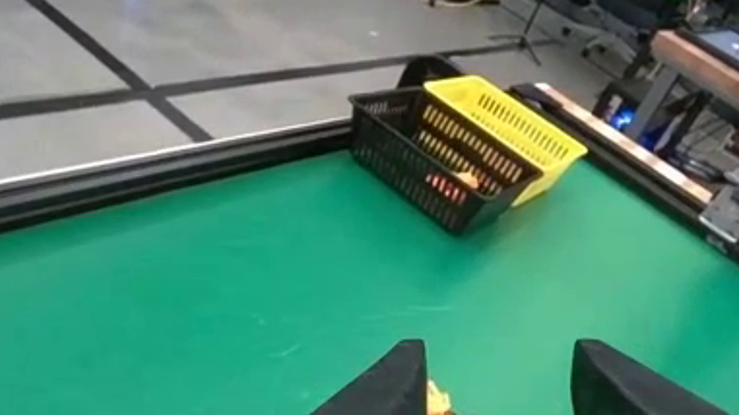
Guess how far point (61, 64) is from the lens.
The camera is 2.09 m from point (61, 64).
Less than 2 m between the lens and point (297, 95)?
Nope.
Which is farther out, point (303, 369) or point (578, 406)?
Point (303, 369), I'd say.
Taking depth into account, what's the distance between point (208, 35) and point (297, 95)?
Somewhere around 0.46 m.
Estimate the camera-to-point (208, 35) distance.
That's 2.61 m.
